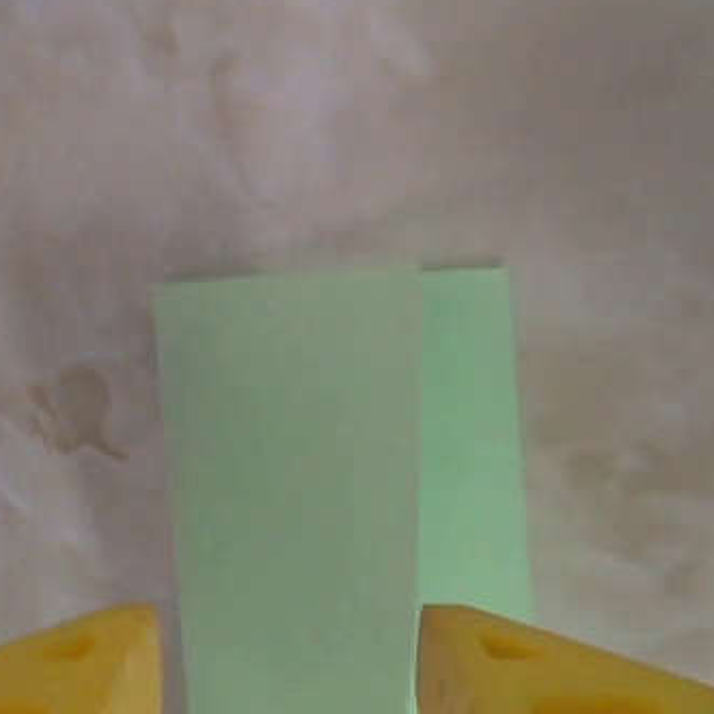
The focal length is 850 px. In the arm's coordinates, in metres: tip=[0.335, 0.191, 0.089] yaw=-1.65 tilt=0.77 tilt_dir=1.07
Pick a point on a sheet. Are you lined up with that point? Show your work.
Sheet: pixel (296, 490)
Where the gripper would land if it went straight down: (580, 466)
Gap right in the image ~ -0.064 m
Gap up in the image ~ -0.018 m
Image right, in the arm's axes = (cos(yaw), sin(yaw)) = (cos(-1.65), sin(-1.65)) = (-0.079, -0.997)
Image up, in the arm's axes = (-sin(yaw), cos(yaw)) = (0.997, -0.079)
Move = gap right * image right + gap up * image up = -0.064 * (-0.079, -0.997) + (-0.018) * (0.997, -0.079) = (-0.013, 0.065) m
Target = tip + move = (0.335, 0.191) + (-0.013, 0.065) = (0.322, 0.256) m
Distance to move = sqrt((-0.013)**2 + 0.065**2) = 0.066 m
Lined up (within 0.02 m)? 0.066 >= 0.02, so no
